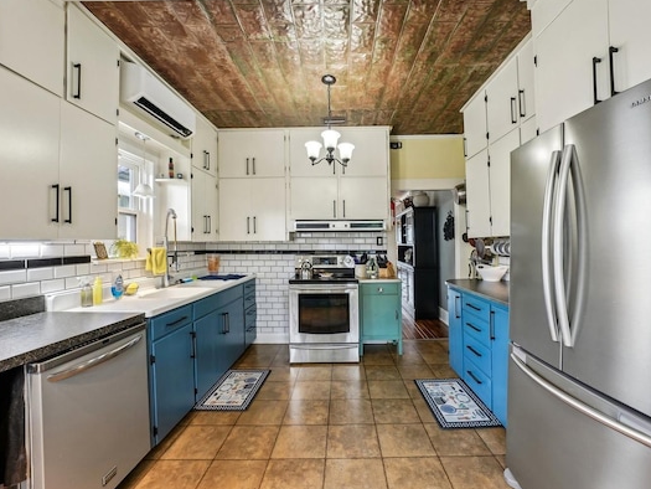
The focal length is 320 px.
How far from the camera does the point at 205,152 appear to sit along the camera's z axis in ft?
12.0

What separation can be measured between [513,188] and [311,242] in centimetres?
287

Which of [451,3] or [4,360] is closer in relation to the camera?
[4,360]

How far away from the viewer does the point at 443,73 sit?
2.66m

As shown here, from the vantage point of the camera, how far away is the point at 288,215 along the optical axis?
156 inches

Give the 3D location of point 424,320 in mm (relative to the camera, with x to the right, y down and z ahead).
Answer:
(1677, 1276, 5227)

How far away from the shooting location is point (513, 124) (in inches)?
90.9

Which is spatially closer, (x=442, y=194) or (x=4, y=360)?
(x=4, y=360)

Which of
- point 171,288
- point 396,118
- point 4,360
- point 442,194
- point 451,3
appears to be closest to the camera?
point 4,360

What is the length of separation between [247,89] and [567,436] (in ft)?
10.8

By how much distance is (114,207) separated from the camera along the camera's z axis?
7.05 feet

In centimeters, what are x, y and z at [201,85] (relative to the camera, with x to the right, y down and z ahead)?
(-110, -143, 294)

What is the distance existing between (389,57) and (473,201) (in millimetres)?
1515

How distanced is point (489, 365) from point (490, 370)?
34mm

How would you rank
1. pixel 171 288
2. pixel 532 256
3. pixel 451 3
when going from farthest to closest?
pixel 171 288, pixel 451 3, pixel 532 256

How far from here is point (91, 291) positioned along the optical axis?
217cm

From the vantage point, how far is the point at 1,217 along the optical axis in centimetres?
148

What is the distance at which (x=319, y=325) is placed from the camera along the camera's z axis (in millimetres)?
3486

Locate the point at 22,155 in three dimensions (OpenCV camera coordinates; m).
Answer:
(-1.38, -0.41, 1.56)

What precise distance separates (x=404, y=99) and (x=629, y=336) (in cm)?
283

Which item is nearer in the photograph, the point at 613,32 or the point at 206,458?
the point at 613,32

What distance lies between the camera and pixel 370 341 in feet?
12.0

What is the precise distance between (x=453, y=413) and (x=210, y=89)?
136 inches
